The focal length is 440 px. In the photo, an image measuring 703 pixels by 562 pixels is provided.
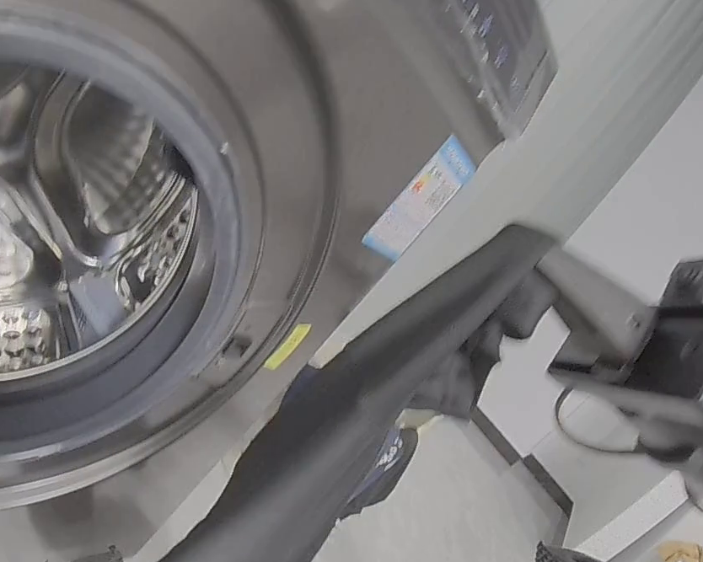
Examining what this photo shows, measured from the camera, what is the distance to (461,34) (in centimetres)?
26.7

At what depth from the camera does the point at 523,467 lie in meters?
2.516

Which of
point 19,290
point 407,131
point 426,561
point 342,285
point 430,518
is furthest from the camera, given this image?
point 430,518

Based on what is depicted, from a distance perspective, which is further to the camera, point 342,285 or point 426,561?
point 426,561

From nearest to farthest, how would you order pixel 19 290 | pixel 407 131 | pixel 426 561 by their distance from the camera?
pixel 407 131, pixel 19 290, pixel 426 561

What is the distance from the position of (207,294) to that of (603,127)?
6.339 feet

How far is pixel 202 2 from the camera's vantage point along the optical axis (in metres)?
0.187

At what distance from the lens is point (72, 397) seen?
0.330 metres

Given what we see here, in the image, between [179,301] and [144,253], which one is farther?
[144,253]

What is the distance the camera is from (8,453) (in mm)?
271

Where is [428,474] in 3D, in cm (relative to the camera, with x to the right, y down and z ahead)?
(29.8, 72.0, 153.2)

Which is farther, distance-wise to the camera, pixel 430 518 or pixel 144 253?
pixel 430 518

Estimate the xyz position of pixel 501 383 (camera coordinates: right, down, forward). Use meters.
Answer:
(0.852, 0.567, 2.371)

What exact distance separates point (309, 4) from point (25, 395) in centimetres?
37.6

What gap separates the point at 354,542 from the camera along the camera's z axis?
0.955 meters

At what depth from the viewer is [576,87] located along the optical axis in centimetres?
137.9

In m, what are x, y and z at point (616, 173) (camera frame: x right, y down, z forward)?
(1.408, -0.599, 2.138)

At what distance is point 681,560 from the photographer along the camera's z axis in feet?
5.799

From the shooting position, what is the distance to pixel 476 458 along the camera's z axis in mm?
2062

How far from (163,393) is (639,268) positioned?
2496 mm

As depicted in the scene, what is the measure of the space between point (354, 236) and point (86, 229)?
39.0cm

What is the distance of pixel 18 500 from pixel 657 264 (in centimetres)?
267.9

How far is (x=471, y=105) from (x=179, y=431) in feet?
1.276
